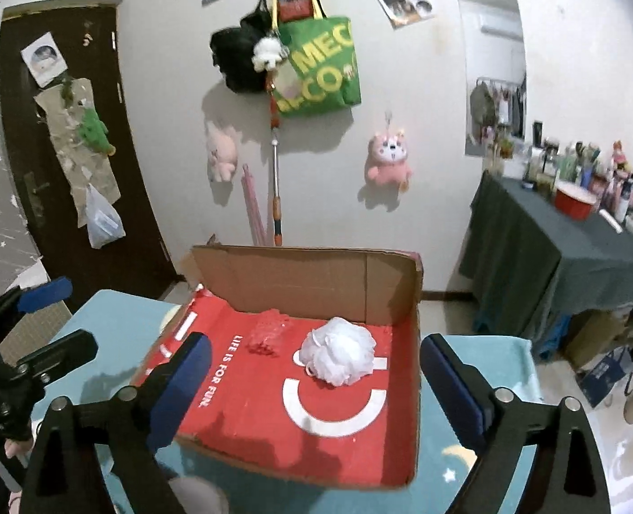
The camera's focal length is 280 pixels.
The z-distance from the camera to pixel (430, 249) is 1.3 m.
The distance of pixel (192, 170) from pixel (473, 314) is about 1.7 m.
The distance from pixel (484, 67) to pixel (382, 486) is 1.3 m.
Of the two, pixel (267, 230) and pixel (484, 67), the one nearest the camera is pixel (484, 67).
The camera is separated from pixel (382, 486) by 0.2 m.
